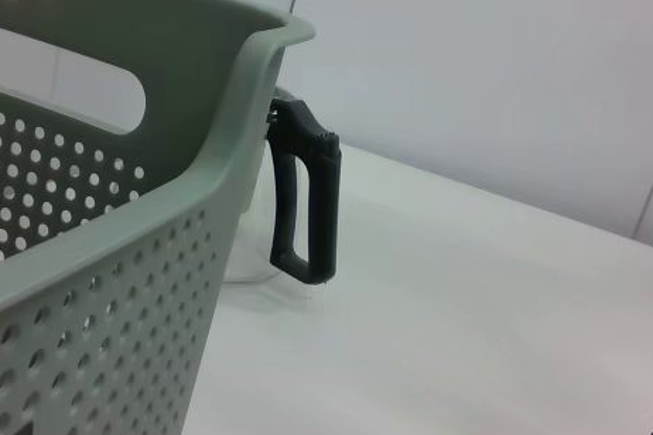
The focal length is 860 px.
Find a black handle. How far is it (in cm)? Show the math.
Location: (297, 133)
Opposite edges: (303, 103), (303, 281)
Apparent size = 281 - 103 = 178 px
Real size: about 10.5 cm
Distance = focal length * real size / apparent size = 860 * 10.5 / 178 = 50.7 cm
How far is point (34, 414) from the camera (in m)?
0.189
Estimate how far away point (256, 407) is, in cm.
41.6
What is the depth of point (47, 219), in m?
0.368
